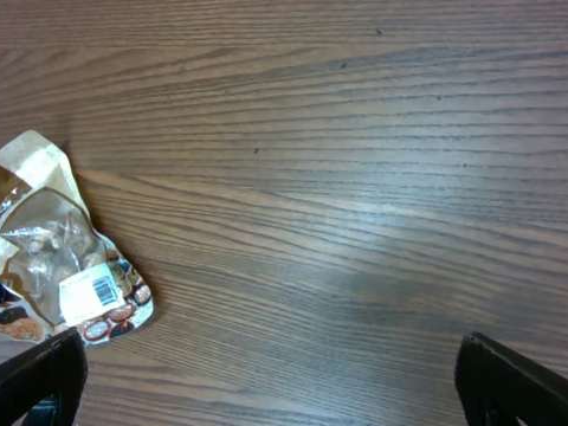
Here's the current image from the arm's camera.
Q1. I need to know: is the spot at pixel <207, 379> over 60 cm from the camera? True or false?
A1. False

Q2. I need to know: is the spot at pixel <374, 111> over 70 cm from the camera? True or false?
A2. False

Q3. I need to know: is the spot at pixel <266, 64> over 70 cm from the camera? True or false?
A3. False

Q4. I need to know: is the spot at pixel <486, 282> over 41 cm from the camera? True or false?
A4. False

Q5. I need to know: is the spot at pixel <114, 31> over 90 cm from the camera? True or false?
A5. False

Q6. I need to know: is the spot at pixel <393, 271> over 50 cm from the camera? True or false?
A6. False

